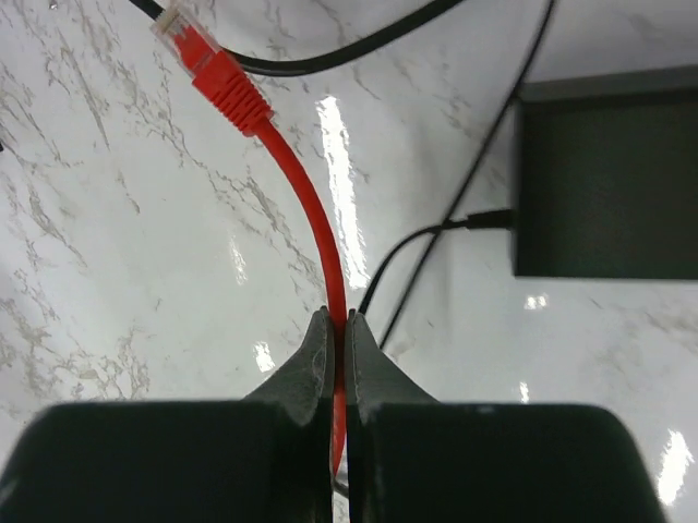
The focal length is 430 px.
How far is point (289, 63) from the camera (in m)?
0.162
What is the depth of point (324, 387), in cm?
8.5
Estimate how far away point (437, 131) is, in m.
0.162
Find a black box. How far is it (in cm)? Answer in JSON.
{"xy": [605, 174], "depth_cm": 12.0}
